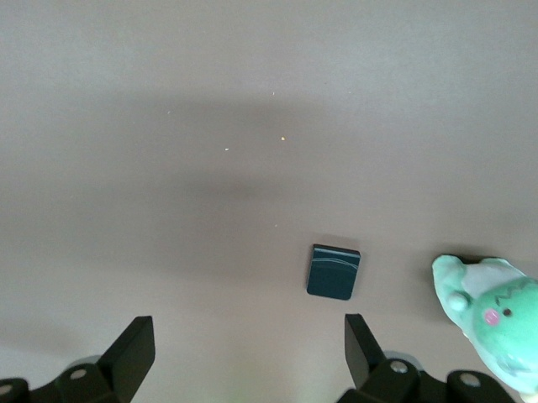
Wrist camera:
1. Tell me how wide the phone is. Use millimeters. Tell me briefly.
Around 73 mm across.
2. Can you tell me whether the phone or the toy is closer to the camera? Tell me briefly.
The toy is nearer.
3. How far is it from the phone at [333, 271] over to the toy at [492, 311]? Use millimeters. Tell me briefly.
I'd say 211 mm.
